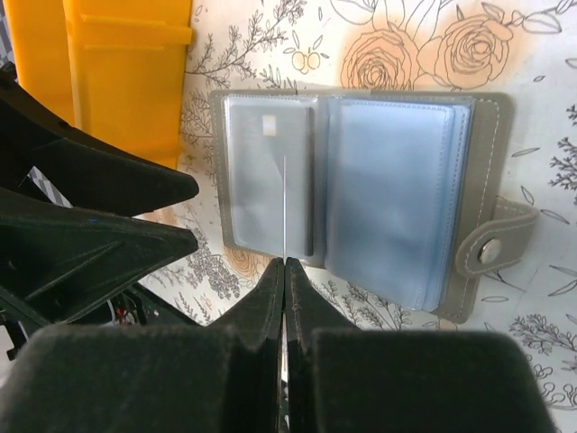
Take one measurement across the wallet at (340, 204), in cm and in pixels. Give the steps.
Physical span ≈ 17.5 cm
Opposite edges: (219, 202), (536, 209)
Span in the image = √((536 − 219)² + (209 − 202)²) = 317 px
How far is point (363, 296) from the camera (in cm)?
21.0
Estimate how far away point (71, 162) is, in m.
0.20
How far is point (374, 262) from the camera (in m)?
0.18
